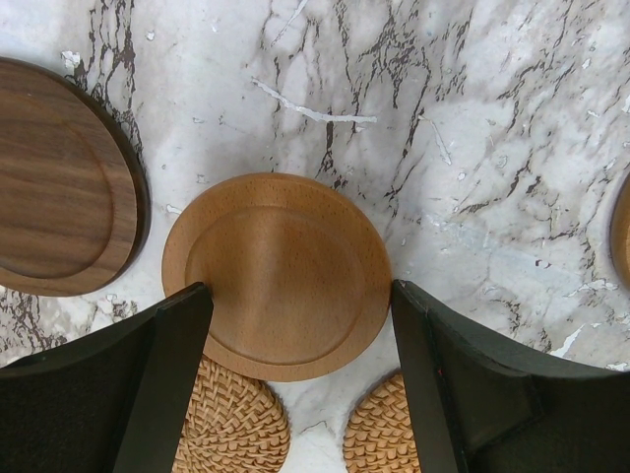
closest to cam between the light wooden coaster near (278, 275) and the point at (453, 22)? The point at (453, 22).
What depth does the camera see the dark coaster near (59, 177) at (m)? ~0.138 m.
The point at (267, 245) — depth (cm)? ~13.9 cm.
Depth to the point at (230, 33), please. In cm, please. ~12.2 cm.
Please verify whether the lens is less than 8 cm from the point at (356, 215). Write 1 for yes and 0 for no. 0
